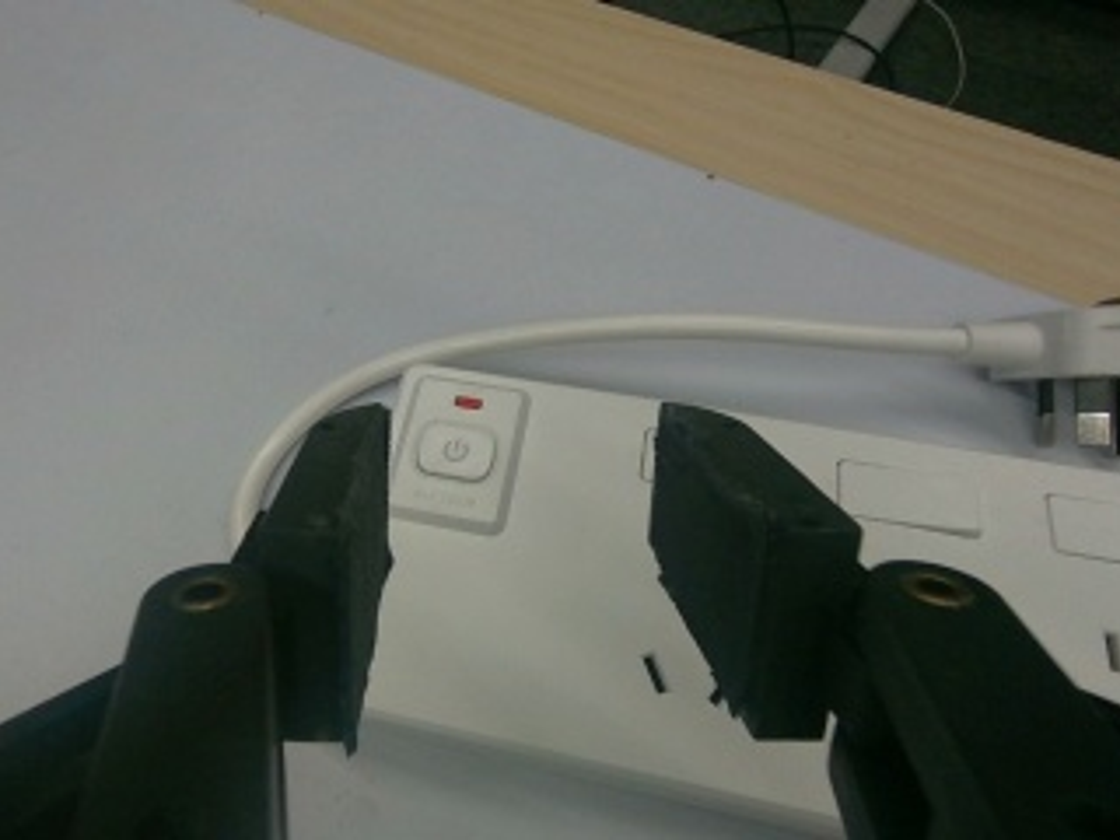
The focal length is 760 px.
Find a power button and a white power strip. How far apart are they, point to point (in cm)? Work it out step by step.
Power button: at (456, 446), depth ~ 18.1 cm
White power strip: at (530, 614), depth ~ 16.3 cm
Difference across the image ~ 3.9 cm
Depth difference = 18.1 - 16.3 = 1.8 cm
Straight-line distance = sqrt(difference across the image**2 + depth difference**2) = sqrt(3.9**2 + 1.8**2) = 4.3 cm
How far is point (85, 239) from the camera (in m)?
0.26
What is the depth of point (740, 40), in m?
1.31
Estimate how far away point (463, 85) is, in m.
0.28
